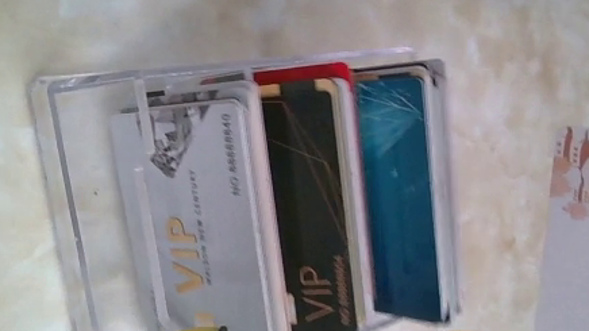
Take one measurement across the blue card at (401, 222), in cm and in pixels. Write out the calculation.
Physical size ~ 8.3 cm
Opposite edges: (388, 74), (410, 316)
Apparent size = sqrt((410 - 388)**2 + (316 - 74)**2) = 243 px
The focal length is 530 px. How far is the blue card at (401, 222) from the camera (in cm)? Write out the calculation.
Depth = focal length * physical size / apparent size = 530 * 8.3 / 243 = 18.1 cm
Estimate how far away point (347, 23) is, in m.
0.262
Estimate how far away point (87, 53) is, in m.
0.182
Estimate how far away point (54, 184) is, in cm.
17.6
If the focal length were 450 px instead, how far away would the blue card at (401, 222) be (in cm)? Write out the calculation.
Depth = focal length * physical size / apparent size = 450 * 8.3 / 243 = 15.4 cm
